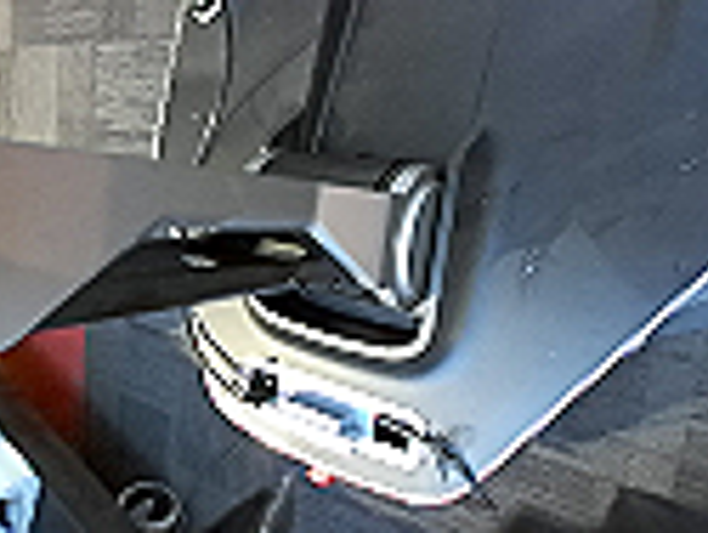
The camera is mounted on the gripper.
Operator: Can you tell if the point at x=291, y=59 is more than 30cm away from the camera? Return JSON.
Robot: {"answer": true}
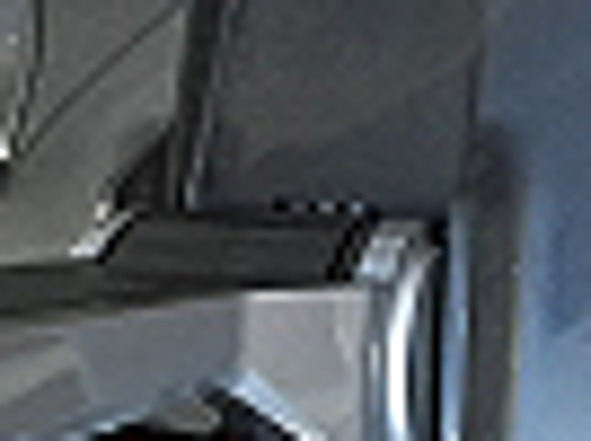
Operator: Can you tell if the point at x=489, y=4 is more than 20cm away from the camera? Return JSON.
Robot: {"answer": true}
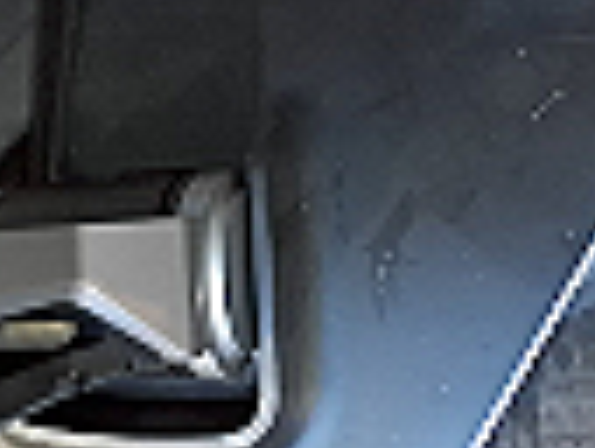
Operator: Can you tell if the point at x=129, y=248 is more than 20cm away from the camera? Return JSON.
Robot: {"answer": true}
